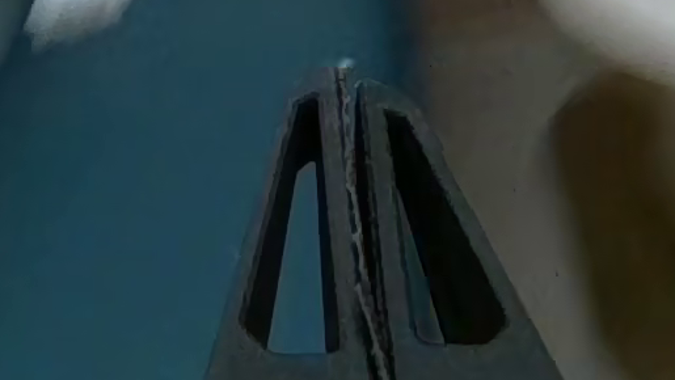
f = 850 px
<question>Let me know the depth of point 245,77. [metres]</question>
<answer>It's 0.892 metres away.</answer>
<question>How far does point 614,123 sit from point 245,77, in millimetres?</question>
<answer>roughly 765 millimetres</answer>
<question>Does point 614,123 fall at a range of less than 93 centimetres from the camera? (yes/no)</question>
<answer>no</answer>
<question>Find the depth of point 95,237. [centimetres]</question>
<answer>It's roughly 74.5 centimetres from the lens.</answer>
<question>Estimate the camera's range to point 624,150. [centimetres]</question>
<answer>Point 624,150 sits about 138.2 centimetres away.</answer>
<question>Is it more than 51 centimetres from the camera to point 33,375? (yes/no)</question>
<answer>yes</answer>
